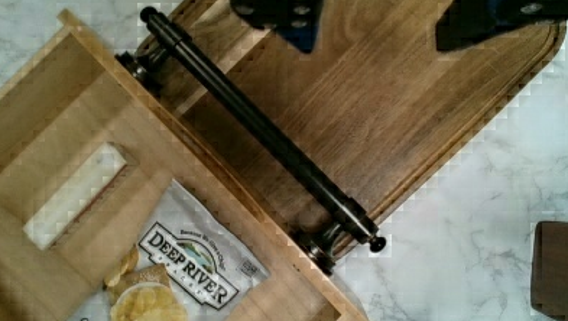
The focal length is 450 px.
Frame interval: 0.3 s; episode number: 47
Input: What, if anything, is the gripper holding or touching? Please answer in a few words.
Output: Nothing, as far as is visible.
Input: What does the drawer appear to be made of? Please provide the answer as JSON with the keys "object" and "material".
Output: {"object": "drawer", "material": "wood"}
Input: Camera distance of the long dark metal bar handle seen at column 257, row 127 in inches?
Output: Maybe 15.4in.
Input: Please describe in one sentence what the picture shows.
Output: An open wooden drawer with a dark bar handle contains a Deep River chip bag and a pale block, beside a brown wooden board on a marbled white surface, with dark gripper fingers at the top edge.
Input: How far is the crinkled chip bag seen at column 171, row 279 from me, looking through this camera in inches?
Output: Looks like 16.0in.
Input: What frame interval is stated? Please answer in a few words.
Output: 0.3 s
